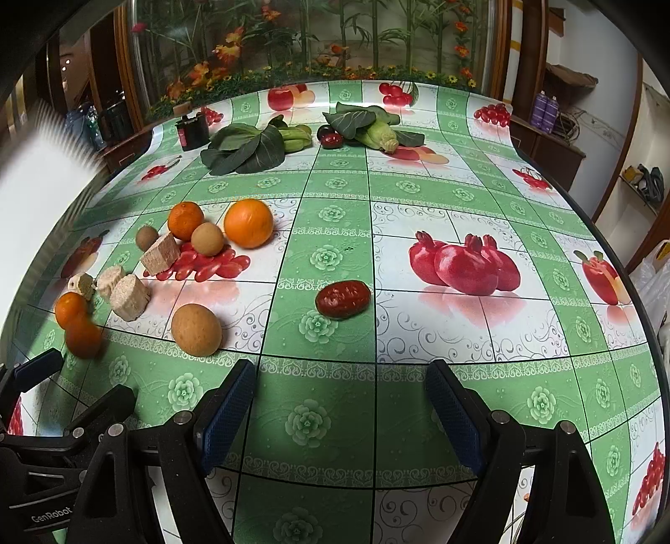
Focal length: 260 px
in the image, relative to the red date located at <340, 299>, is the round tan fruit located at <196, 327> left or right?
left

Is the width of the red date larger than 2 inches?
no

